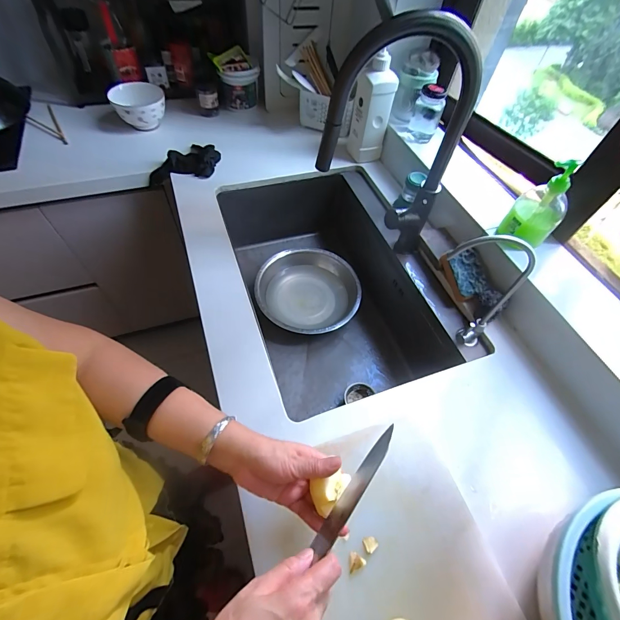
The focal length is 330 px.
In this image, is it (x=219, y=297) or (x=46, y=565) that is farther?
(x=219, y=297)

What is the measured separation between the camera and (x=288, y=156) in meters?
0.91

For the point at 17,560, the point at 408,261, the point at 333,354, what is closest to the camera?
the point at 17,560

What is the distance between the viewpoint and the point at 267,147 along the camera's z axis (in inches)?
36.40

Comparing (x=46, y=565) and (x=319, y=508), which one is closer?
(x=46, y=565)

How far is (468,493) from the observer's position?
0.48 meters

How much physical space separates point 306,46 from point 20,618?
116.2 cm

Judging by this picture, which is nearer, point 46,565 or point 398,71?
point 46,565

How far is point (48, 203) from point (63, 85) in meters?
0.46

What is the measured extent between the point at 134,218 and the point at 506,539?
3.637 feet

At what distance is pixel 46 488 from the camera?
0.20 m

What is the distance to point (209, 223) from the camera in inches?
30.26

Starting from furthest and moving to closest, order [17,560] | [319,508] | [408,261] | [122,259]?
[122,259], [408,261], [319,508], [17,560]

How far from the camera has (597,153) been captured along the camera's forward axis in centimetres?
56.9

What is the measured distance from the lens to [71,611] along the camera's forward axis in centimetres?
19.9

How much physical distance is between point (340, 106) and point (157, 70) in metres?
0.82

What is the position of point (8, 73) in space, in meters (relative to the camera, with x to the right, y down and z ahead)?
(-0.940, -0.736, 1.018)

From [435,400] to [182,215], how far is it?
669mm

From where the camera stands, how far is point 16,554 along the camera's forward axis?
18.2cm

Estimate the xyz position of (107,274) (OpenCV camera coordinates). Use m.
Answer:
(-0.686, -0.119, 1.104)

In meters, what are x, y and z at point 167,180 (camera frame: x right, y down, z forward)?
(-0.378, -0.342, 0.865)

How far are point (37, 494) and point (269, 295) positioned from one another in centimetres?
74.0

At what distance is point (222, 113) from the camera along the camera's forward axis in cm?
103.2
